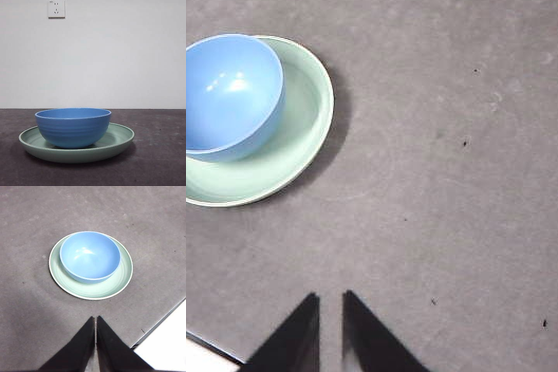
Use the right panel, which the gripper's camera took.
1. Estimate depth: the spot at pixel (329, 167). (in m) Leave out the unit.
0.450
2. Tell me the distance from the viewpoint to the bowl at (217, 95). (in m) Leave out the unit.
0.482
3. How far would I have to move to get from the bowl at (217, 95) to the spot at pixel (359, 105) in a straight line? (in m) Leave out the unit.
0.148
